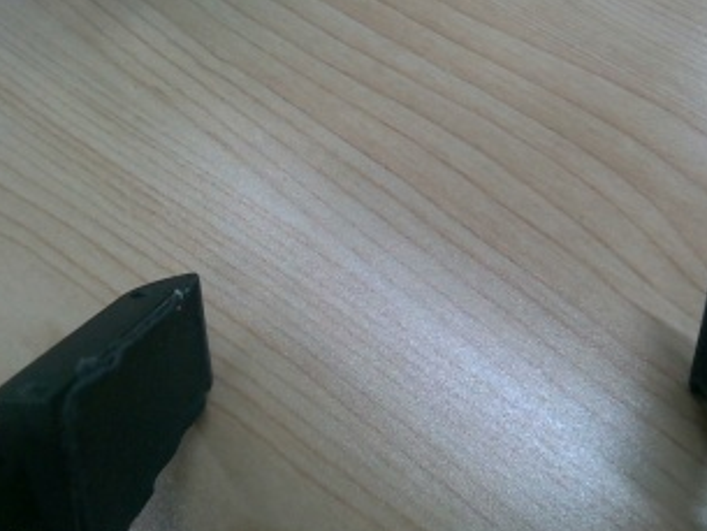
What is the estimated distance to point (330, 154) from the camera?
0.124 meters

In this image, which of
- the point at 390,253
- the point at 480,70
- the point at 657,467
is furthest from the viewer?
the point at 480,70

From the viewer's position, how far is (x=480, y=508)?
0.086m

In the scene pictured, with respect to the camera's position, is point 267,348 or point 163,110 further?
point 163,110

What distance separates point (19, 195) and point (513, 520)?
5.06 inches

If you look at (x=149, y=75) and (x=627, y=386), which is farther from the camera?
(x=149, y=75)

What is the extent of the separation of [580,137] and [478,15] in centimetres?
5.0

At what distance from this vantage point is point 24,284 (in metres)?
0.115

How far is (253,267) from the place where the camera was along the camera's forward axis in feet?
0.365

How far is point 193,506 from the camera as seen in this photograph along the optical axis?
91 millimetres

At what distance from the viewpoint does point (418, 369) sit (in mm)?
98

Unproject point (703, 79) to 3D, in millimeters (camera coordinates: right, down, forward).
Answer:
(92, -49, 123)

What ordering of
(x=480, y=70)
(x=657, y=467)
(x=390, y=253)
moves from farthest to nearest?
1. (x=480, y=70)
2. (x=390, y=253)
3. (x=657, y=467)

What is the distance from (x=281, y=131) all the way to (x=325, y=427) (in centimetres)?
7.3

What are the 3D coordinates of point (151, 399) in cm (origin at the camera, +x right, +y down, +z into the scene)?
(-2.7, 1.8, 7.1)

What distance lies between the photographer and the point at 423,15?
14.3cm

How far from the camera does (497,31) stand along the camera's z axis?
138 millimetres

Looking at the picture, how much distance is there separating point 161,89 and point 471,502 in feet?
0.409

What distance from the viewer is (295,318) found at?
0.345 ft

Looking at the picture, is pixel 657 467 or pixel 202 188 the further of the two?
pixel 202 188

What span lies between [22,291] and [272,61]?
0.082m

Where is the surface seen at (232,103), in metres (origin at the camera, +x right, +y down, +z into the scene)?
(-0.031, -0.042, 0.134)
